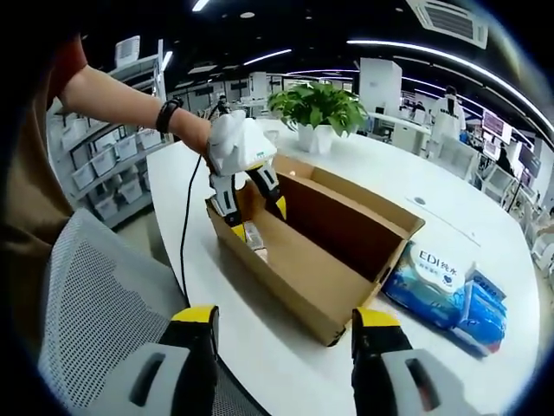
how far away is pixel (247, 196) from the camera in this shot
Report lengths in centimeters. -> 35.8cm
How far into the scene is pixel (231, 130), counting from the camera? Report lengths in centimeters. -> 17.5cm
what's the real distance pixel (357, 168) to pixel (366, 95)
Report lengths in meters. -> 5.013m
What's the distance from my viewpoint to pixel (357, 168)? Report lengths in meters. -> 0.595m
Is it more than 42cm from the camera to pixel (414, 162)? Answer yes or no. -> yes
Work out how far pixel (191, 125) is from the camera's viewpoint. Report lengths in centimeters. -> 22.0cm
